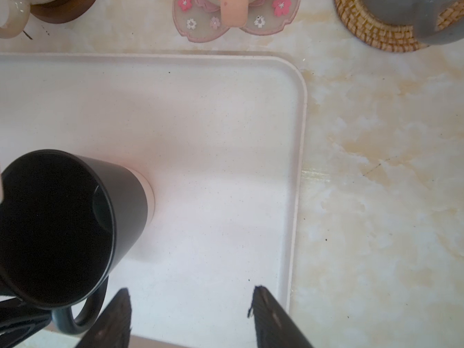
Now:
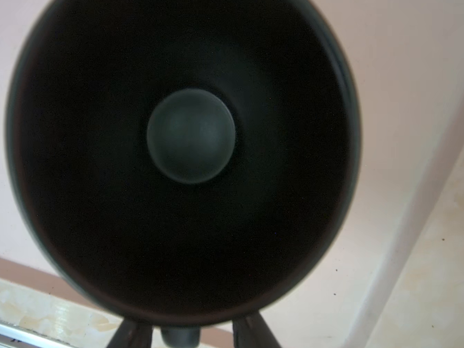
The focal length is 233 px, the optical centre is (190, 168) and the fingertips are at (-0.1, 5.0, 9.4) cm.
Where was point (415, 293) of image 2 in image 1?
[322, 289]
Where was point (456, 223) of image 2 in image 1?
[331, 225]
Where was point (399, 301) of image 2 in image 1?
[311, 299]
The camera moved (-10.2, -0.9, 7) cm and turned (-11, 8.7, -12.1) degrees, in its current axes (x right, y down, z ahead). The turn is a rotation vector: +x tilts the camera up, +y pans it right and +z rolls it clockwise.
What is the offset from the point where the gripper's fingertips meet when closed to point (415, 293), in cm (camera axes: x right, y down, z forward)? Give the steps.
Same point in image 1: (322, 289)
Lens distortion: small
With the camera's turn undone = (322, 289) rotated by (11, -8.7, 12.1) degrees = (251, 249)
Shift in x = 251 - 415 = -164 px
Pixels from centre = 251 - 190 = 61 px
Depth = (focal length · move right - pixels from centre · move ahead) / shift = (233 · (-10.2) - 61 · 7) / (-164) = (-2376.6 - 427) / (-164) = -2803.6 / (-164) = 17.1 cm
Right of the camera ≈ 16.5 cm
Down from the camera ≈ 8.7 cm
Offset = (right, down, depth) - fingertips = (16.5, 8.7, 17.1) - (-0.1, 5.0, 9.4) = (16.6, 3.7, 7.7) cm
Would closing now pinch that exact spot? no
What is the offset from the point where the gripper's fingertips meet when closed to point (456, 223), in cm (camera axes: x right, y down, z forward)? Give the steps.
Same point in image 1: (331, 225)
Lens distortion: small
With the camera's turn undone = (331, 225) rotated by (11, -8.7, 12.1) degrees = (274, 199)
Shift in x = 274 - 456 = -182 px
Pixels from centre = 274 - 190 = 84 px
Depth = (focal length · move right - pixels from centre · move ahead) / shift = (233 · (-10.2) - 84 · 7) / (-182) = (-2376.6 - 588) / (-182) = -2964.6 / (-182) = 16.3 cm
Right of the camera ≈ 18.6 cm
Down from the camera ≈ 3.6 cm
Offset = (right, down, depth) - fingertips = (18.6, 3.6, 16.3) - (-0.1, 5.0, 9.4) = (18.7, -1.4, 6.9) cm
Would closing now pinch that exact spot? no
